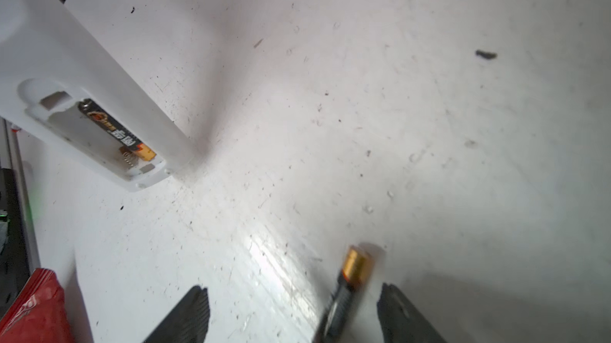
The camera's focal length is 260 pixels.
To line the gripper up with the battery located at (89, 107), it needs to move 9 cm left.
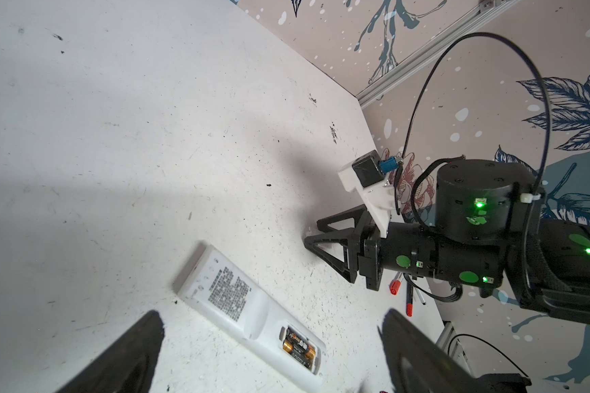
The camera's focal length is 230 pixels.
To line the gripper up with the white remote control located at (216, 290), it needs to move 5 cm left.
